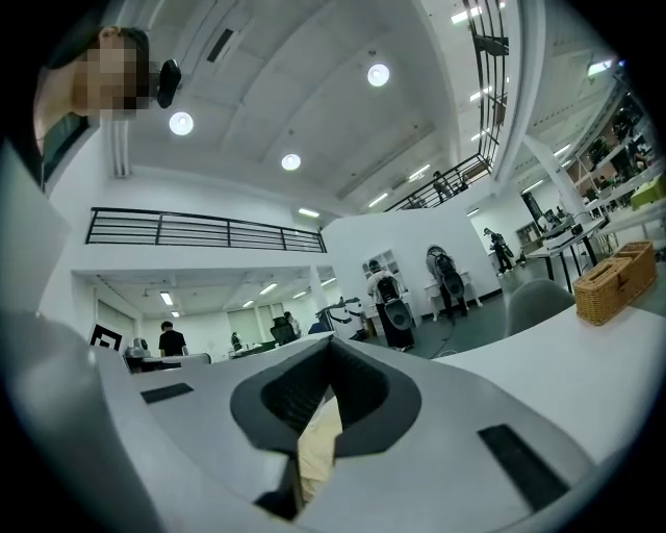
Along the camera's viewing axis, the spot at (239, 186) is 3.90 m out.
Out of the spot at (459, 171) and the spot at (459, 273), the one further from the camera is the spot at (459, 171).
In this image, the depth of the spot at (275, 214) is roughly 4.73 m.
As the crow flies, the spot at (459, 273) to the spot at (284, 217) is 5.08 m.
